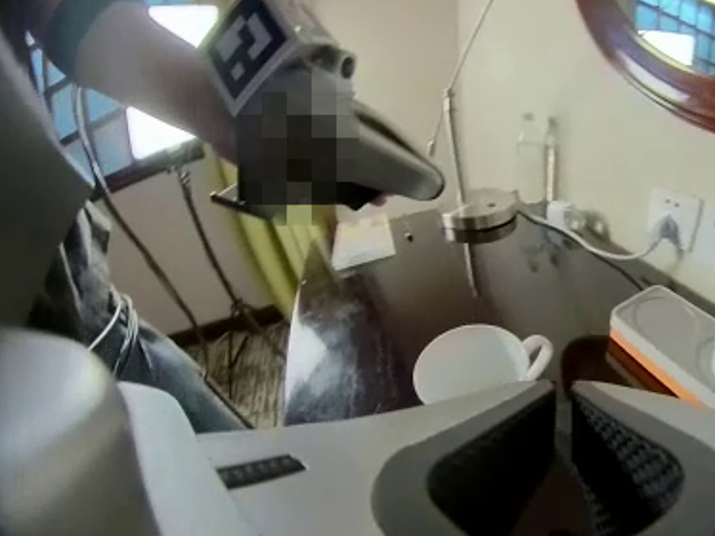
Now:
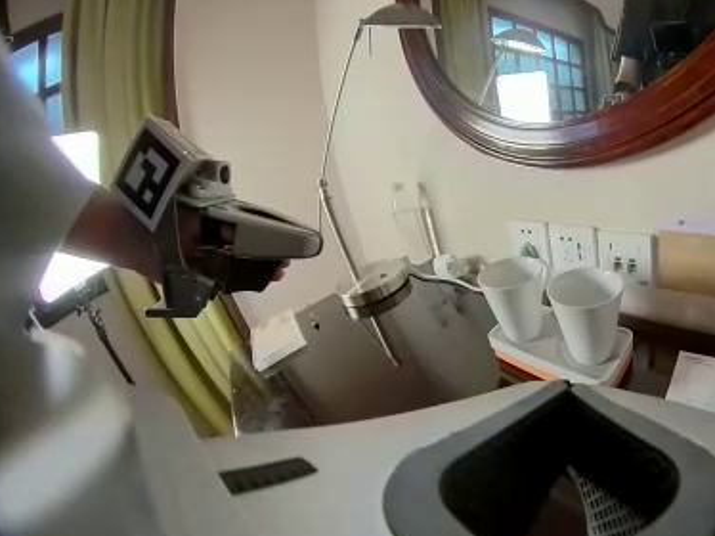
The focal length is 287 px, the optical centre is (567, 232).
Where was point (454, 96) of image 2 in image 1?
[621, 25]
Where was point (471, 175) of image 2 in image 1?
[620, 121]
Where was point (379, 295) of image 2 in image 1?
[482, 224]
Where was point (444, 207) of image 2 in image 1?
[574, 150]
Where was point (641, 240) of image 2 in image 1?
out of view
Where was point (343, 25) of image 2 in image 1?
out of view
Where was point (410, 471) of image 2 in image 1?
on the gripper
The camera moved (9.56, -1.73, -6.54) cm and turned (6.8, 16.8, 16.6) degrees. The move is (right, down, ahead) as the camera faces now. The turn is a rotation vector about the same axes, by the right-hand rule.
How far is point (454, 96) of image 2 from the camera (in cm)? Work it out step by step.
Match in image 1: (621, 25)
Lens distortion: too large to triangulate
Estimated depth ≈ 49.4 cm
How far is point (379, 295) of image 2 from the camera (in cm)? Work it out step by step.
Match in image 1: (482, 224)
Lens distortion: too large to triangulate
Estimated depth ≈ 57.0 cm
